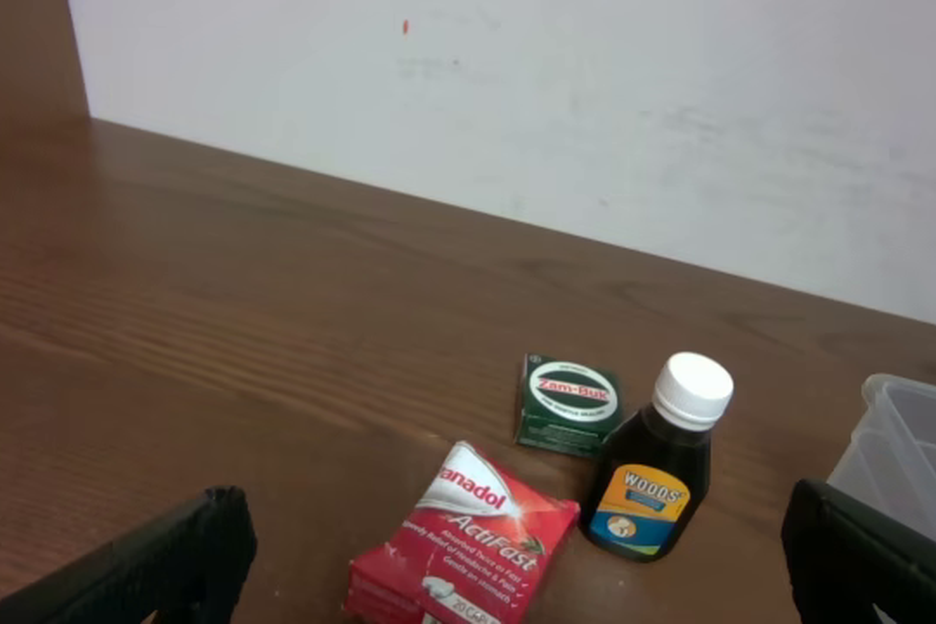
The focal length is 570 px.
Would a gripper starting at the left edge of the image have more or less risk of hitting the white cap near <692, 399> than one at the right edge?
Options: less | more
Answer: less
To get the white cap near <692, 399> more centred, should the arm rotate the camera a bit right?
Options: no | yes
Answer: yes
